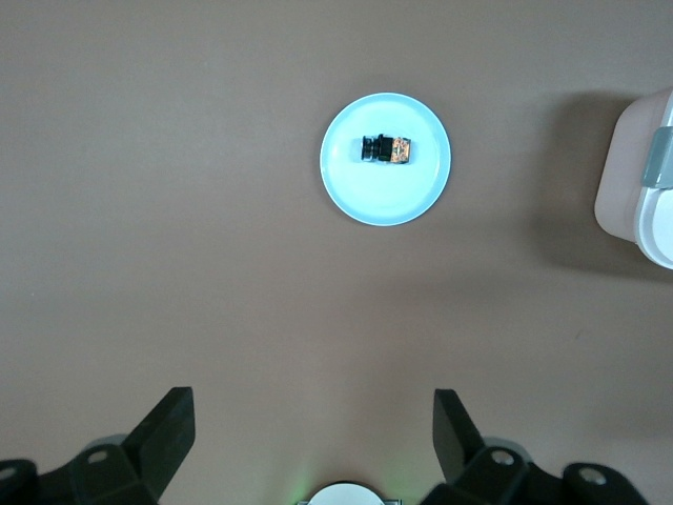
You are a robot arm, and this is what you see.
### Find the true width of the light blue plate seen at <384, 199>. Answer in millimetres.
187

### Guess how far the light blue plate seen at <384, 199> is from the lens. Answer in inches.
23.8

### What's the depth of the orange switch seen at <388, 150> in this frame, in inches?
22.3

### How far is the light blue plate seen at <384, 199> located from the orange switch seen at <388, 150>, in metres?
0.073

